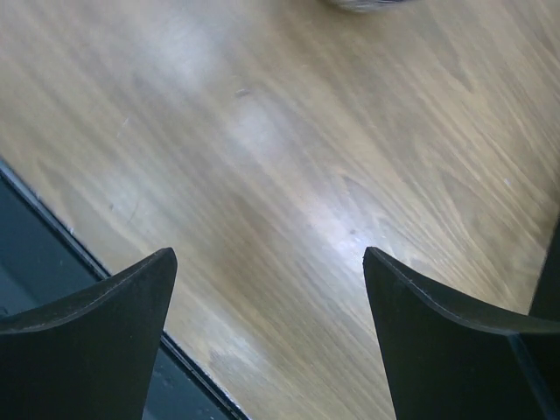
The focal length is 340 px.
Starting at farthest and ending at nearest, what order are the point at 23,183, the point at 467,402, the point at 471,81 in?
the point at 471,81 > the point at 23,183 > the point at 467,402

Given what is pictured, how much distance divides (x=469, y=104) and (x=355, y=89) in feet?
0.32

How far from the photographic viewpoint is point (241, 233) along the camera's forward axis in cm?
26.6

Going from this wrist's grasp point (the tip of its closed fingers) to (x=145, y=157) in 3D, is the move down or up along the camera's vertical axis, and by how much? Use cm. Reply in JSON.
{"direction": "up", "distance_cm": 6.0}

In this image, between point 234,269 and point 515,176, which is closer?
point 234,269

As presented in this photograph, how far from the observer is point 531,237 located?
0.972 ft

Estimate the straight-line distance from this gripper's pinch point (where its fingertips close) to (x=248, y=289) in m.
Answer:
0.13

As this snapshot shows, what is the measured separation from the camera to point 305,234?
272 millimetres

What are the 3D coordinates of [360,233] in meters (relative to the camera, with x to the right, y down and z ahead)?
(0.063, 0.017, 0.277)

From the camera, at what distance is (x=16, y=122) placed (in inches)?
9.56

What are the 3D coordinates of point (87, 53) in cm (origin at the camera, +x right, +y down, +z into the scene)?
(-14.2, -11.5, 24.6)

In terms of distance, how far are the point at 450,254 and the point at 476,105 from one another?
4.97 inches

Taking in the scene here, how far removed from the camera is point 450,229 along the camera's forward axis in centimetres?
28.7

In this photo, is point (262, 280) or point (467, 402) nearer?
point (467, 402)

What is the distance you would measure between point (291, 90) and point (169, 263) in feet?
0.58

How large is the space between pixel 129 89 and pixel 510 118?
309 mm

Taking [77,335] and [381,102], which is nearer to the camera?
[77,335]

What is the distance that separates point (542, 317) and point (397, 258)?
0.373 feet

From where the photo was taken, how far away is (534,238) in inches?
11.67

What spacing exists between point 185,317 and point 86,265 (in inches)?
3.28

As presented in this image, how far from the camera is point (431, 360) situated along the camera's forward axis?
83 mm

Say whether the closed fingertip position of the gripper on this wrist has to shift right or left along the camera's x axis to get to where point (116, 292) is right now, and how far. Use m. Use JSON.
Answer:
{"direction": "left", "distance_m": 0.042}

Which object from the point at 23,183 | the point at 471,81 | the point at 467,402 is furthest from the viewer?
the point at 471,81

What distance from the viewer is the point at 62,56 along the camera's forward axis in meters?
0.24

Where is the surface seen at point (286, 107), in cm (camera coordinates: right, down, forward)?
(0.3, -8.1, 26.5)

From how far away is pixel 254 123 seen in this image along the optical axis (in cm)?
26.3

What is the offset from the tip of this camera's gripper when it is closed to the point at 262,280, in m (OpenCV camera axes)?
(-0.009, 0.034, 0.121)
